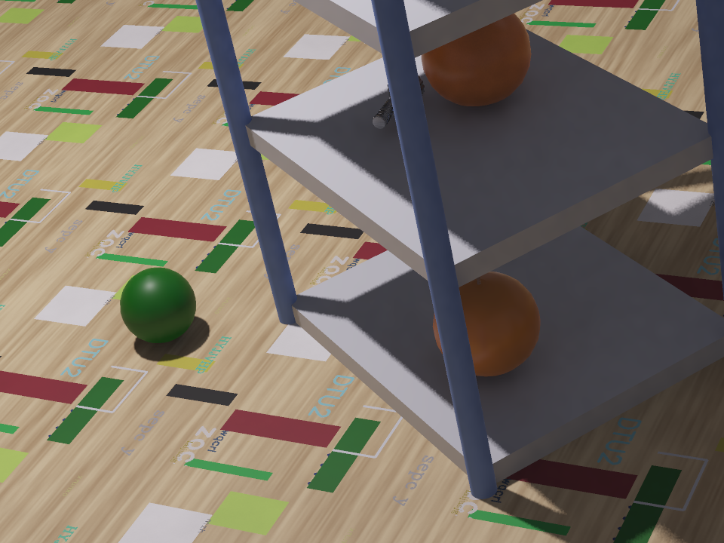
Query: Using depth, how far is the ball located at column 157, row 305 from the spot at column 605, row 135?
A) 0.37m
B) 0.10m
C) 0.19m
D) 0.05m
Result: A
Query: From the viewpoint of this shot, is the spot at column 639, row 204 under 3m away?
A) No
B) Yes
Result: B
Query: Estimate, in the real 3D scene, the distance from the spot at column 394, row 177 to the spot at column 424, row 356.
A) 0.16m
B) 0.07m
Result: A
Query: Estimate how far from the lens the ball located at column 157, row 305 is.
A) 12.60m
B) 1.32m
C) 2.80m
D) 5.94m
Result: B
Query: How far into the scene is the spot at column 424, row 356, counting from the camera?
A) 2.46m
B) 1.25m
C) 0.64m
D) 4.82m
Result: B
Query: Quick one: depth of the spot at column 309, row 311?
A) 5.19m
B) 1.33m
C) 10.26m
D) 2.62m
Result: B
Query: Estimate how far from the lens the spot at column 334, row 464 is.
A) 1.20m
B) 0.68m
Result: A
